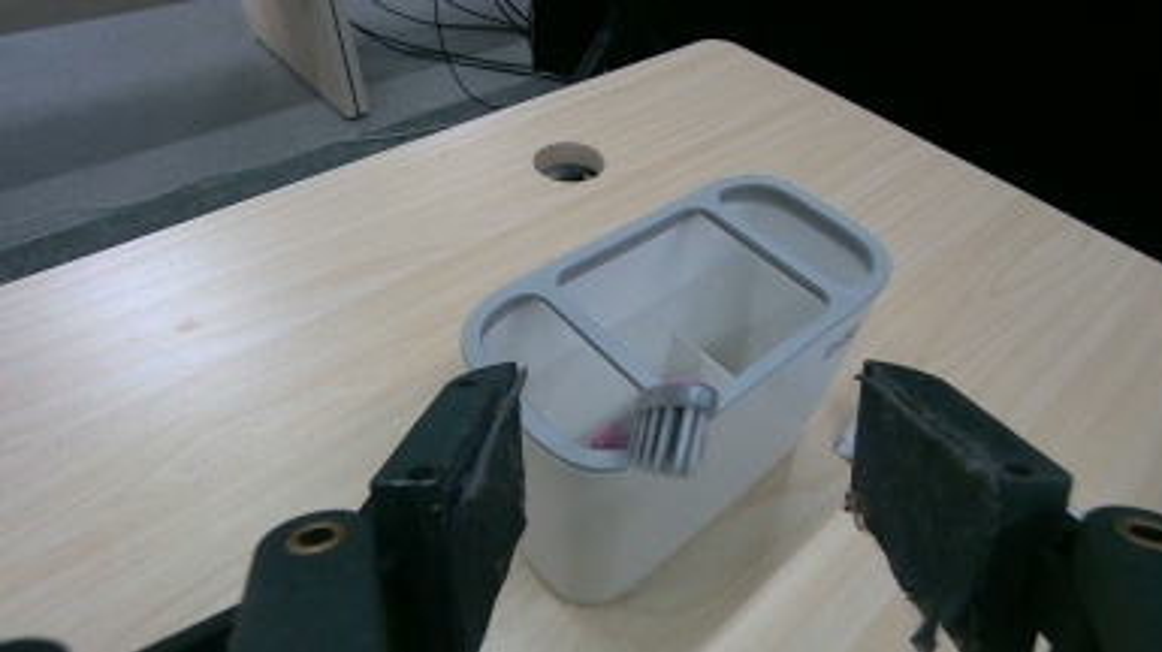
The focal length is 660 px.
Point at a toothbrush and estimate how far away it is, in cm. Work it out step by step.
Location: (674, 424)
Opposite edges: (649, 469), (680, 380)
Apparent span = sqrt((680 - 649)^2 + (469 - 380)^2) = 94 px
Physical span ≈ 2.4 cm
Distance from the camera = focal length * physical span / apparent span = 660 * 2.4 / 94 = 16.9 cm
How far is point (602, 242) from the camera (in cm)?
22.7
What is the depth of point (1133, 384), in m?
0.370
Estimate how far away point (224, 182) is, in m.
1.419
